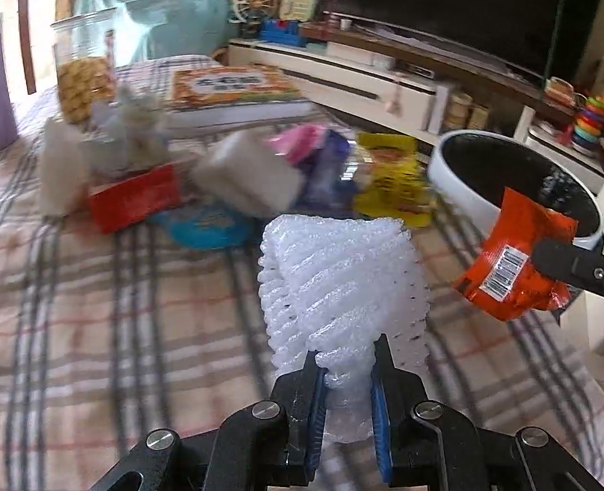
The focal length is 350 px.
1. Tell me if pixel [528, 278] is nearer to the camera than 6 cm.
No
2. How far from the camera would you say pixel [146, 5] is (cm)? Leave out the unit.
140.9
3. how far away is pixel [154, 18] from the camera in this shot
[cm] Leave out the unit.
138.5
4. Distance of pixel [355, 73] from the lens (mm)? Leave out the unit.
1378
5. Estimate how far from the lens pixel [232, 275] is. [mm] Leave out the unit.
211
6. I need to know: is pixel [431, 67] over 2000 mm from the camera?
No
